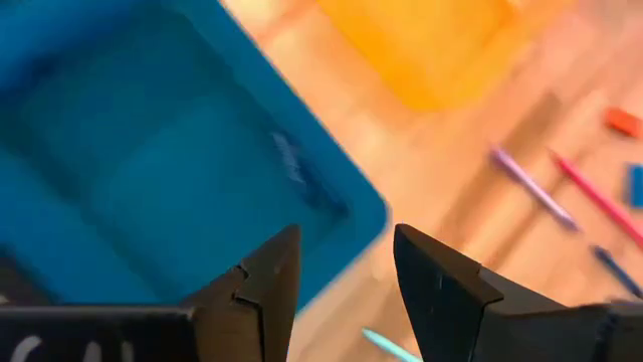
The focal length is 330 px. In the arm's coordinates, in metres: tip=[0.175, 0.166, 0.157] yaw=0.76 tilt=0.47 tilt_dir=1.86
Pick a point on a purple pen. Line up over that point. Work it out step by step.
Purple pen: pixel (500, 156)
Spot straight below the gripper: (290, 220)
Error right in the image ~ 0.214 m
Error up in the image ~ 0.063 m
Image right, in the arm's axes = (cos(yaw), sin(yaw)) = (cos(0.76), sin(0.76)) = (0.725, 0.689)
Image up, in the arm's axes = (-sin(yaw), cos(yaw)) = (-0.689, 0.725)
Move = error right * image right + error up * image up = 0.214 * (0.725, 0.689) + 0.063 * (-0.689, 0.725) = (0.112, 0.193) m
New position = tip + move = (0.175, 0.166) + (0.112, 0.193) = (0.287, 0.359) m
Length of the move = sqrt(0.112**2 + 0.193**2) = 0.223 m
Lined up before moving (within 0.02 m)? 0.223 >= 0.02, so no
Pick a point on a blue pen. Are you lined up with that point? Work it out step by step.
Blue pen: pixel (380, 341)
Spot straight below the gripper: (290, 220)
Error right in the image ~ 0.083 m
Error up in the image ~ -0.110 m
Image right, in the arm's axes = (cos(yaw), sin(yaw)) = (cos(0.76), sin(0.76)) = (0.725, 0.689)
Image up, in the arm's axes = (-sin(yaw), cos(yaw)) = (-0.689, 0.725)
Move = error right * image right + error up * image up = 0.083 * (0.725, 0.689) + (-0.110) * (-0.689, 0.725) = (0.136, -0.023) m
New position = tip + move = (0.175, 0.166) + (0.136, -0.023) = (0.311, 0.143) m
Length of the move = sqrt(0.136**2 + (-0.023)**2) = 0.138 m
Lined up (within 0.02 m)? 0.138 >= 0.02, so no
